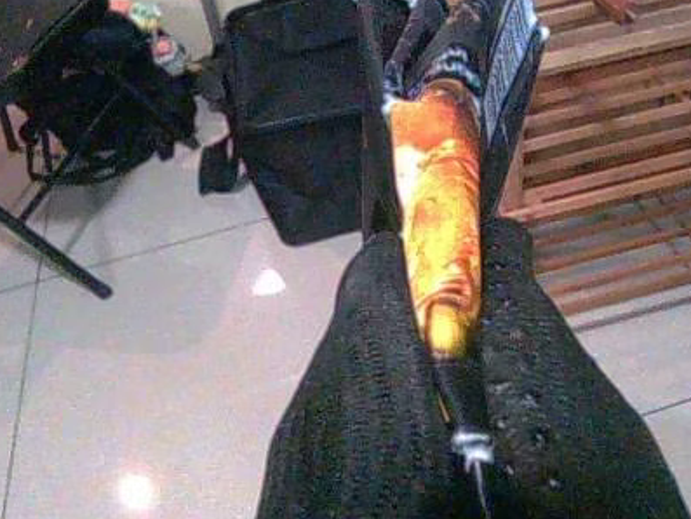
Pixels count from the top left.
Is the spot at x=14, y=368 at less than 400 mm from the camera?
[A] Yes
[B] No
[B]
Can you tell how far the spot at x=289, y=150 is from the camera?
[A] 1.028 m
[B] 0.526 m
[A]
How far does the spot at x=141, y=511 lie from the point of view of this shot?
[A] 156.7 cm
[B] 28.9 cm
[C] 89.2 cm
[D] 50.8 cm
[C]
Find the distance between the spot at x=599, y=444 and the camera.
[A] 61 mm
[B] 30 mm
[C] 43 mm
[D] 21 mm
[A]
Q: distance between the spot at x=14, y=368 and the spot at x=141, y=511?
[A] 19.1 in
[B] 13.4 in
[B]
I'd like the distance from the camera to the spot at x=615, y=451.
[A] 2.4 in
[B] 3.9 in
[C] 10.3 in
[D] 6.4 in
[A]
